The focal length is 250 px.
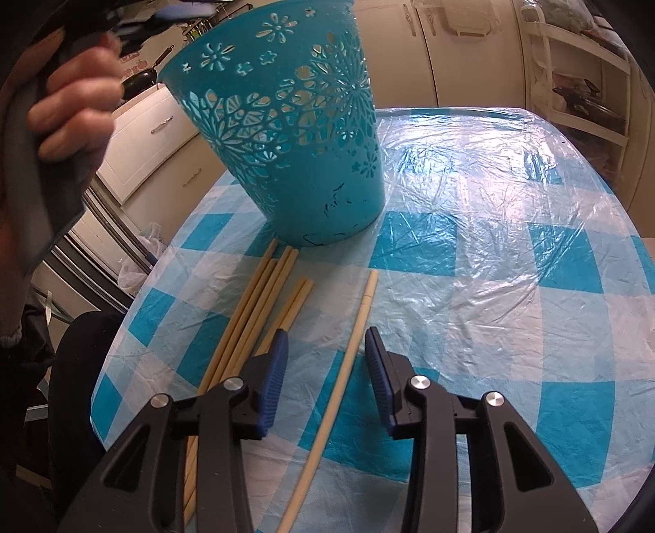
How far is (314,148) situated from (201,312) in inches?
5.82

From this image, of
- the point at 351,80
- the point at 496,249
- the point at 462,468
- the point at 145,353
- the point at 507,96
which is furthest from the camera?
the point at 507,96

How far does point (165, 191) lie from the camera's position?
951mm

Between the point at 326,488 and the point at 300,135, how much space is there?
0.563ft

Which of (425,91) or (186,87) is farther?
(425,91)

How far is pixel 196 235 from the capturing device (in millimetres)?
259

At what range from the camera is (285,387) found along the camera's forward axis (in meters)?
0.125

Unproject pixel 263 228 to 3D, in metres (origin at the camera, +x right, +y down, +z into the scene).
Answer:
(-0.059, -0.042, 0.222)

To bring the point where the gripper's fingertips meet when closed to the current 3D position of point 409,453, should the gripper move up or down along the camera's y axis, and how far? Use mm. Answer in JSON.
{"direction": "down", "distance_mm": 41}

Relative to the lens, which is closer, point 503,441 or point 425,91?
point 503,441

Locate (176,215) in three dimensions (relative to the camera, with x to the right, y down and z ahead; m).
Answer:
(-0.739, -0.291, 1.046)

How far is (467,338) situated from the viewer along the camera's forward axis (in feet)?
0.358

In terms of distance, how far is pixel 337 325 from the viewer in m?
0.140

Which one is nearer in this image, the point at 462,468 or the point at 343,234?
the point at 462,468

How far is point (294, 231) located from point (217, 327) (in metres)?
0.089

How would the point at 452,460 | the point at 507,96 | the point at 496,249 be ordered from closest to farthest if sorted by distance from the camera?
the point at 452,460 < the point at 496,249 < the point at 507,96

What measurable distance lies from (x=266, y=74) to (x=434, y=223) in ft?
0.457

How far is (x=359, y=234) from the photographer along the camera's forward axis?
7.02 inches

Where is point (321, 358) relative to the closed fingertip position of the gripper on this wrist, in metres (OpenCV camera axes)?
(-0.004, 0.008, 0.001)

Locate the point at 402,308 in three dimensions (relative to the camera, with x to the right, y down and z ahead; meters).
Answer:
(0.041, 0.018, 0.133)

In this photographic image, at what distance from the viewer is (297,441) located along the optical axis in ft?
0.340

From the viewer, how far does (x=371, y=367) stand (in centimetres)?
10.3

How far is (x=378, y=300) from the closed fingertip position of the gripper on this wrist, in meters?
0.037

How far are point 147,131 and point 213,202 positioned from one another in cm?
94.7

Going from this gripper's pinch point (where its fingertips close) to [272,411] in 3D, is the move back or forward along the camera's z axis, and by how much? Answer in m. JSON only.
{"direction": "back", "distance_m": 0.050}

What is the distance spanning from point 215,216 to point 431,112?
1.033 feet

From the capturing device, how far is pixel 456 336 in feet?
0.368
